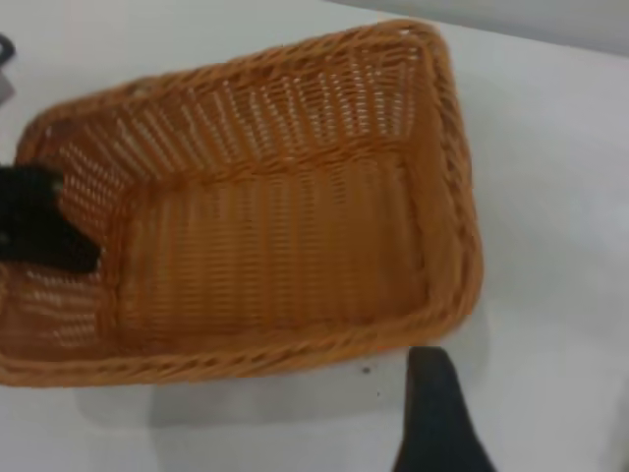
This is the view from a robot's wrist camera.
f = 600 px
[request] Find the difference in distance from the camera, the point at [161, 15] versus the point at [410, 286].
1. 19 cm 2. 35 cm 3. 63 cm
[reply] 1. 19 cm
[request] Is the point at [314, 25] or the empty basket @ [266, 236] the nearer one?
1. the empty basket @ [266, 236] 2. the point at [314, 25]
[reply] 1. the empty basket @ [266, 236]
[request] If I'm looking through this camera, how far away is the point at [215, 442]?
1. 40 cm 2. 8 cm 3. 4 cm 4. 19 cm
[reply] 1. 40 cm
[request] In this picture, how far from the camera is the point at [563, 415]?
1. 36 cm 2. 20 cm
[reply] 1. 36 cm
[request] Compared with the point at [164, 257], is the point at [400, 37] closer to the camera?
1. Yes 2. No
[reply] 1. Yes
